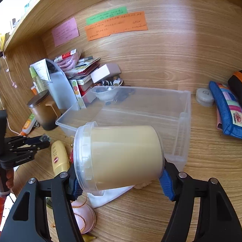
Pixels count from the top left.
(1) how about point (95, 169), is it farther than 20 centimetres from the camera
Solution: No
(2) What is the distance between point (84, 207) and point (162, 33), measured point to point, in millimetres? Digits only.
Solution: 428
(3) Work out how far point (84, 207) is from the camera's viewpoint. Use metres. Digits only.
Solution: 0.129
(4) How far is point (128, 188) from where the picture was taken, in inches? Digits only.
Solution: 5.9
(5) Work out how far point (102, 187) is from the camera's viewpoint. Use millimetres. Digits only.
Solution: 77
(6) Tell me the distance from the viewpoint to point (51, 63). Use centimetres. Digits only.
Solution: 26.3
